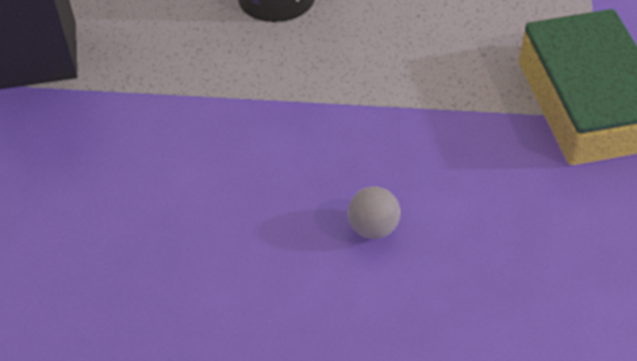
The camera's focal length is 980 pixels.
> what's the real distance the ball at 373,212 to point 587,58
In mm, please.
169mm
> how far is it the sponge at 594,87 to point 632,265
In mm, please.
107mm
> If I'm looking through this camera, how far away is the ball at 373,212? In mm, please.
529mm
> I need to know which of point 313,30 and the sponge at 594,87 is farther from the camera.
Point 313,30
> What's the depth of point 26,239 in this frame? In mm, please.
554mm
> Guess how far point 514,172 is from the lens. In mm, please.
578mm
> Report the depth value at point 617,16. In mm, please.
607mm
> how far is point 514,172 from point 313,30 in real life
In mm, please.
172mm
